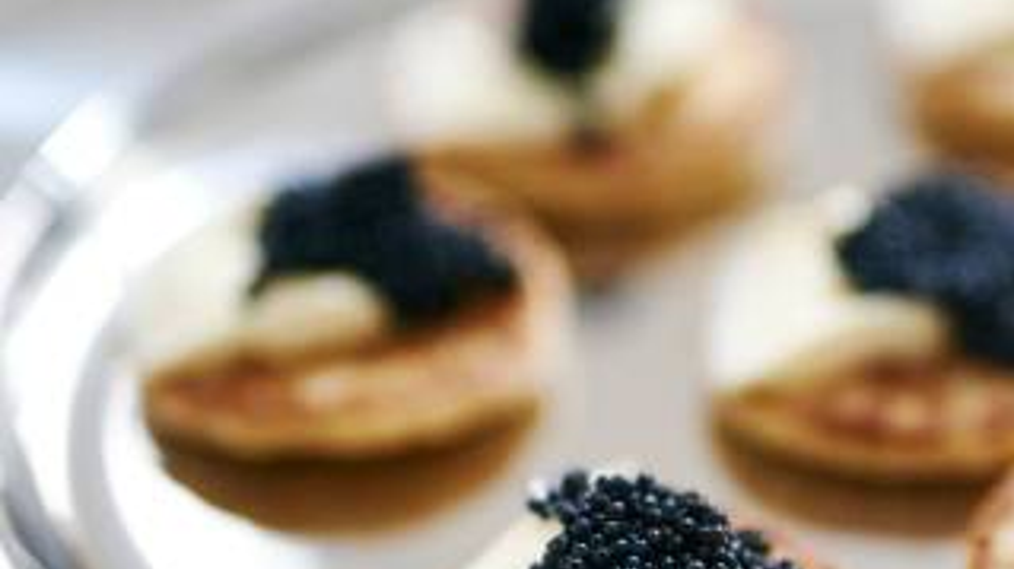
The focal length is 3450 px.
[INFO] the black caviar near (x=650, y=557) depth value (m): 0.35
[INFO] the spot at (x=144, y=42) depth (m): 0.45
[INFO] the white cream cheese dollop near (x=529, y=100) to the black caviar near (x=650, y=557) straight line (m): 0.11
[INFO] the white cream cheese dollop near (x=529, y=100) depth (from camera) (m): 0.44
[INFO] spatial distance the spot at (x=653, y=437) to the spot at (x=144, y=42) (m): 0.10
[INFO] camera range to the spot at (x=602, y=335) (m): 0.42
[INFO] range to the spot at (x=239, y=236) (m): 0.41
